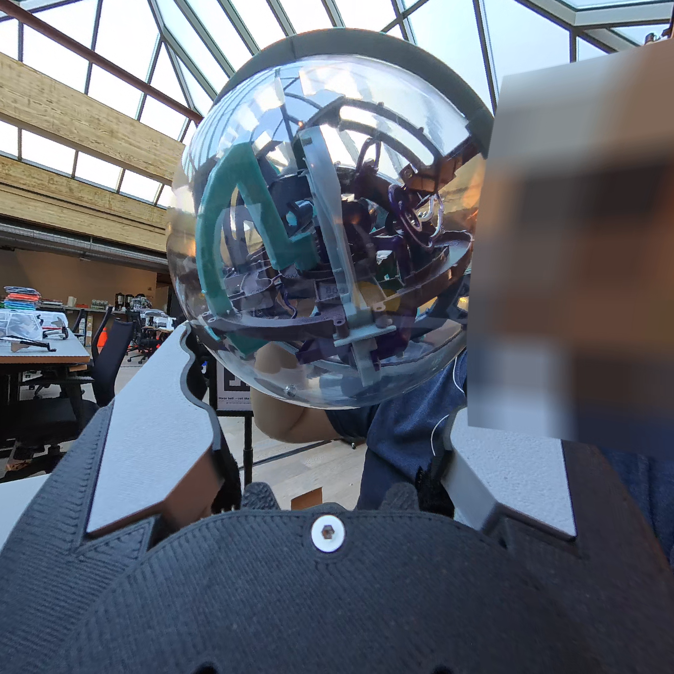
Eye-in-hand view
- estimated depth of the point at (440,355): 0.115 meters.
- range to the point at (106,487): 0.061 meters.
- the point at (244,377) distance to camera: 0.121 meters.
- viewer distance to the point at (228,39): 4.729 meters.
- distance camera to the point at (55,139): 3.131 meters.
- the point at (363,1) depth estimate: 3.700 meters.
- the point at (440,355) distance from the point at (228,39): 7.040 meters.
